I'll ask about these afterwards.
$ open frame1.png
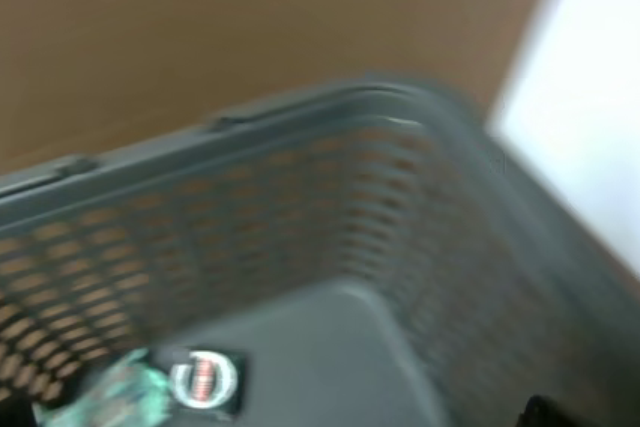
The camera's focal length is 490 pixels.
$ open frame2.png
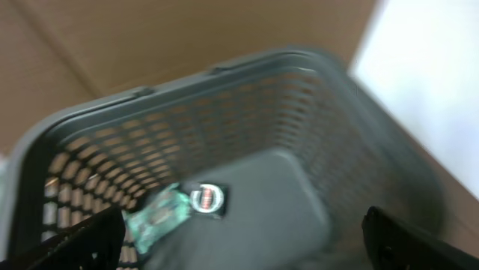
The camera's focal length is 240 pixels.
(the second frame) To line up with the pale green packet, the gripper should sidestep left.
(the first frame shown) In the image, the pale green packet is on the left.
